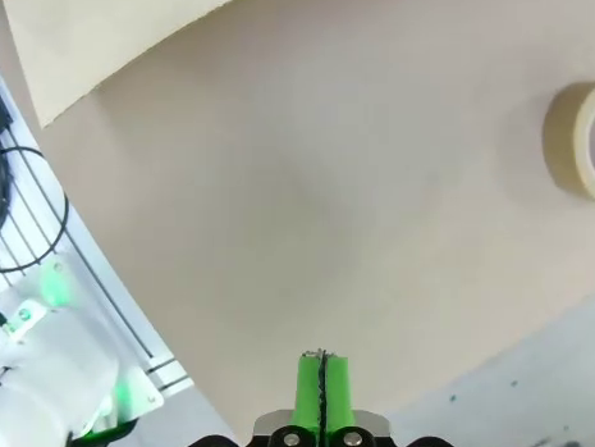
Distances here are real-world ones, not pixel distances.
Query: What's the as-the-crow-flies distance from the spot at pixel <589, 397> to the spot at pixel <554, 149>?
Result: roughly 154.2 centimetres
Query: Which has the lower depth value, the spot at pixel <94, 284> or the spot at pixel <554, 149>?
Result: Should be the spot at pixel <554, 149>.
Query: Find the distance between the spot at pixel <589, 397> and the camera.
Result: Maybe 142.0 centimetres.
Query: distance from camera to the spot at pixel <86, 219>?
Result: Around 37.0 centimetres.
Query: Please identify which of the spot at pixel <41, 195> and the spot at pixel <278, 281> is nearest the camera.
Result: The spot at pixel <278, 281> sits closer.
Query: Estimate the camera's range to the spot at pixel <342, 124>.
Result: The depth is 36.9 centimetres.
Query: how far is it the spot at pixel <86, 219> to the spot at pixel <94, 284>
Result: I'd say 19.3 centimetres.
